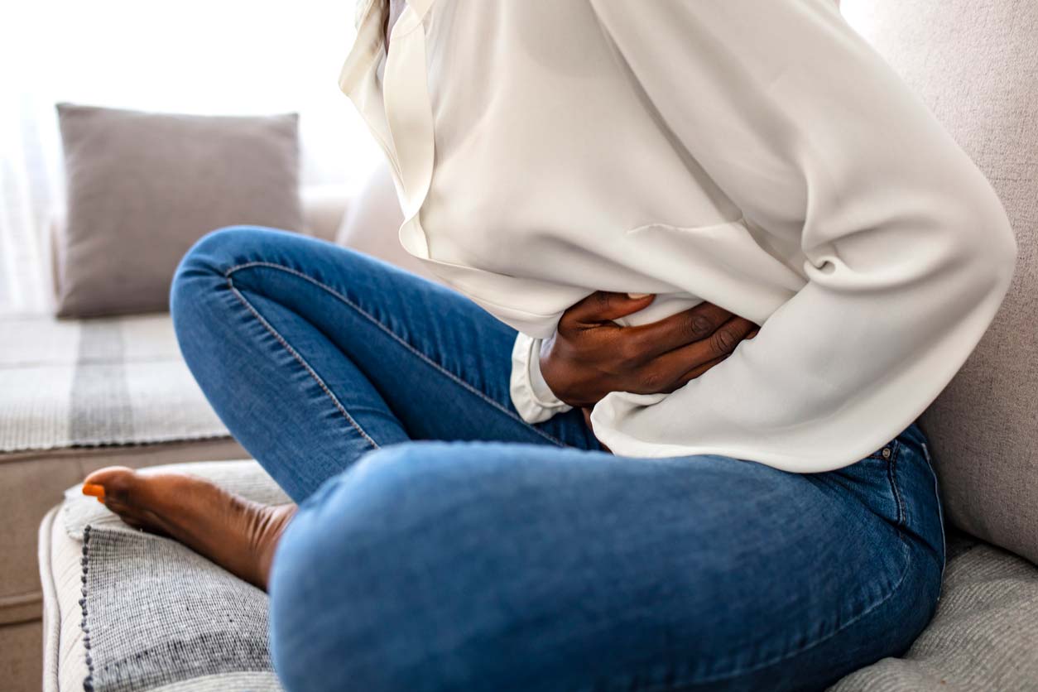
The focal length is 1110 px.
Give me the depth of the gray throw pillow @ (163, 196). 6.2 feet
